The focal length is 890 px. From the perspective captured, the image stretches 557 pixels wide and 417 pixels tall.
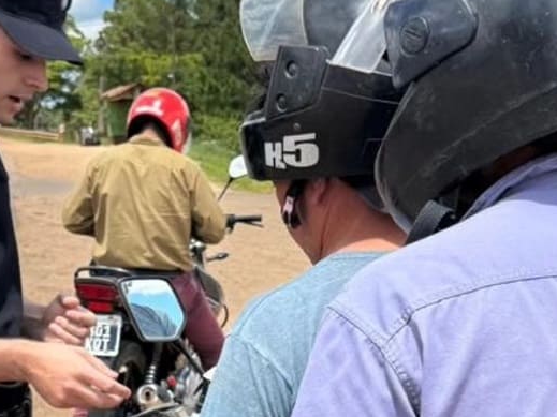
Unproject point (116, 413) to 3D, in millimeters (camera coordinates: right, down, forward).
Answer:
(-715, 901, 3905)

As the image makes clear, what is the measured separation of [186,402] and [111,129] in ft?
18.9

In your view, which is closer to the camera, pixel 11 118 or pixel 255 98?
pixel 255 98

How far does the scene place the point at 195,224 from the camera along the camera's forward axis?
499 cm

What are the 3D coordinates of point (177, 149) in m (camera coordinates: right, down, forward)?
(-0.58, -0.34, 5.05)

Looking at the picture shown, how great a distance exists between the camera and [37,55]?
2117 millimetres

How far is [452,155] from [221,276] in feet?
31.0

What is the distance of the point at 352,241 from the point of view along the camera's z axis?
154 cm

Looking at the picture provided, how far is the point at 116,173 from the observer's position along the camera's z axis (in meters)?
4.81

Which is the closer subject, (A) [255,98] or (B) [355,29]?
(B) [355,29]

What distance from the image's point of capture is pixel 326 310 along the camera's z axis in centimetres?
98

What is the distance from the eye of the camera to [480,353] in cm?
90

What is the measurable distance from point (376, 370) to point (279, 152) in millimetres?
678

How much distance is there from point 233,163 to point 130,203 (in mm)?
2179

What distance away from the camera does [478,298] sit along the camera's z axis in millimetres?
914

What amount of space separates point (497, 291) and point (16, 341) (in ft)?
4.28

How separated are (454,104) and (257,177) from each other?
541 millimetres

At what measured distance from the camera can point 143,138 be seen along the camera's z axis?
4.90 meters

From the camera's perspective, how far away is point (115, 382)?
6.19ft

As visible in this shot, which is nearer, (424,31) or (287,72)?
(424,31)

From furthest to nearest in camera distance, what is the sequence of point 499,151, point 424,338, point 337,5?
point 337,5, point 499,151, point 424,338

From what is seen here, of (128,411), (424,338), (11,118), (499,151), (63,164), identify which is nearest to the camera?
(424,338)

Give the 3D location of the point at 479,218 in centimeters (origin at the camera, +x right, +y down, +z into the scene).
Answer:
(23, 1, 102)
